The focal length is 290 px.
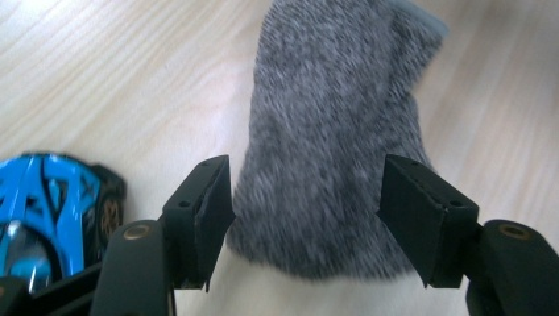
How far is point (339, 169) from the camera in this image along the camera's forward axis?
0.141m

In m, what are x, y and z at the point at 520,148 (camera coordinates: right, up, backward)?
(0.149, 0.006, -0.175)

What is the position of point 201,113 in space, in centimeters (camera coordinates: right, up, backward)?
(-4.2, 2.4, -15.6)

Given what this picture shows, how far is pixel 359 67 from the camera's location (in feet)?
0.531

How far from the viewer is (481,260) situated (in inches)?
2.51

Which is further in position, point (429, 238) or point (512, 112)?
point (512, 112)

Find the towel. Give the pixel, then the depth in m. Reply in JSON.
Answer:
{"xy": [330, 132], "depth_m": 0.146}

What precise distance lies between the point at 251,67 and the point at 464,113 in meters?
0.135

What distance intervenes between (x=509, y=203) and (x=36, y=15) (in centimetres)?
29.1

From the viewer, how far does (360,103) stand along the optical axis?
156 millimetres

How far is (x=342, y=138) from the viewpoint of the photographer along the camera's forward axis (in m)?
0.146

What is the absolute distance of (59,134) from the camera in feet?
0.473

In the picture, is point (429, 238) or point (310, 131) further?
point (310, 131)

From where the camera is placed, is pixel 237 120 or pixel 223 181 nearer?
pixel 223 181

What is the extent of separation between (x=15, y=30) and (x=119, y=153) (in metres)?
0.093

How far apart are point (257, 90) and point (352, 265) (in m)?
0.102

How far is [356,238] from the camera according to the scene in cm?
13.4

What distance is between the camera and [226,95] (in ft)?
0.527
